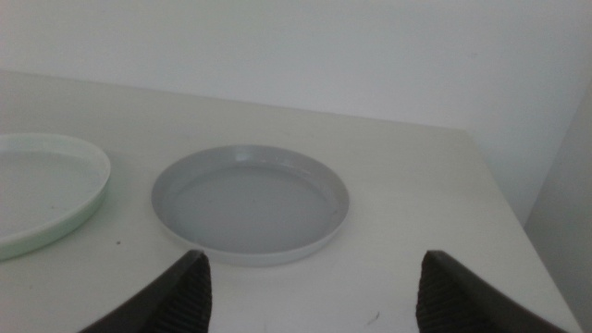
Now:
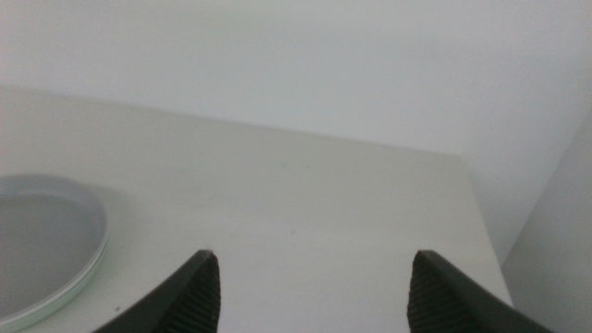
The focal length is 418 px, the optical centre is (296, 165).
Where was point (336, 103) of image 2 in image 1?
[340, 76]
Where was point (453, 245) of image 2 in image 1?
[466, 199]
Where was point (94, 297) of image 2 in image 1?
[94, 234]
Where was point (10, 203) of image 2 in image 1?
[10, 157]
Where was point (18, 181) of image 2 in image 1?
[19, 137]
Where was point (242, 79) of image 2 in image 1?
[246, 54]
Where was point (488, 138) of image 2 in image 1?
[494, 109]
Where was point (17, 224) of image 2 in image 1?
[16, 174]
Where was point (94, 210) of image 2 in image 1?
[96, 161]
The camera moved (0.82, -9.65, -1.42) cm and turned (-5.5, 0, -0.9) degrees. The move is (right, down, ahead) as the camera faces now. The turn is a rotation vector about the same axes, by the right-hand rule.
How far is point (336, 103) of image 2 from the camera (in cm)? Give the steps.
Same point in image 1: (340, 76)
Lens distortion: small
With the camera's turn undone = (340, 76) rotated by (5.5, 0, 0.9) degrees = (343, 34)
Parallax in y = 34 - 103 = -69 px
Pixels from centre = 34 - 165 = -131 px
Depth = (focal length × move down - pixels from centre × move ahead) / parallax = (418 × (-9.65) - (-131) × (-1.42)) / (-69) = (-4033.7 - 186.02) / (-69) = -4219.72 / (-69) = 61.2 cm
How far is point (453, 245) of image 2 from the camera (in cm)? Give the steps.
Same point in image 1: (466, 199)
Lens distortion: small
With the camera's turn undone = (466, 199) rotated by (5.5, 0, 0.9) degrees = (465, 161)
Parallax in y = 161 - 245 = -84 px
Pixels from centre = 161 - 165 = -4 px
Depth = (focal length × move down - pixels from centre × move ahead) / parallax = (418 × (-9.65) - (-4) × (-1.42)) / (-84) = (-4033.7 - 5.68) / (-84) = -4039.38 / (-84) = 48.1 cm
